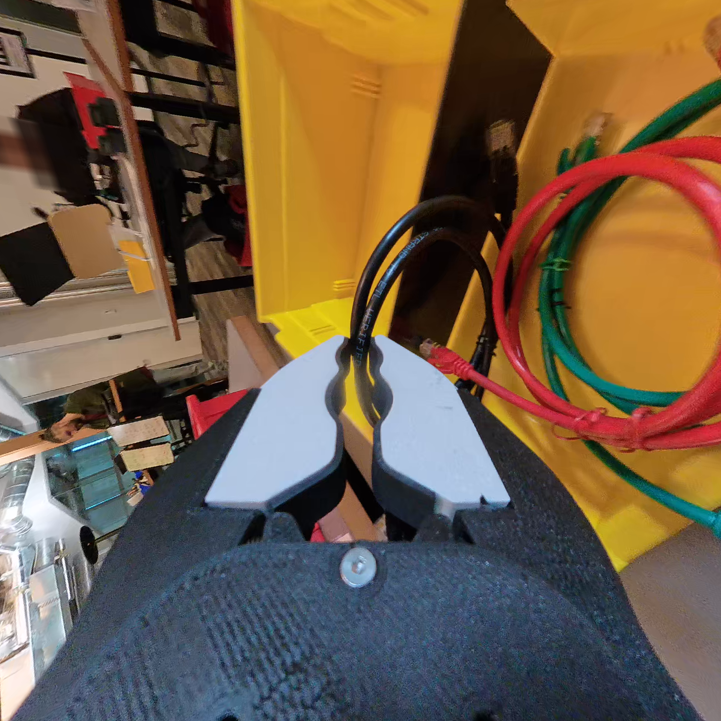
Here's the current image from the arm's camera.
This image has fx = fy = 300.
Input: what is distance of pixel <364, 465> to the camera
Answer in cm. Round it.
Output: 42 centimetres.
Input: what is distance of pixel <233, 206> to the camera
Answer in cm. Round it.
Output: 170 centimetres.
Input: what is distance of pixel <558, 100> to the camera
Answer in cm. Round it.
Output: 15 centimetres.
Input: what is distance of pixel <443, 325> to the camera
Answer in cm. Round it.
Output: 22 centimetres.
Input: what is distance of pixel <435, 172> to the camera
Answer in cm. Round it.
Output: 14 centimetres.
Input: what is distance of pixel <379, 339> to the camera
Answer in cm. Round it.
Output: 12 centimetres.
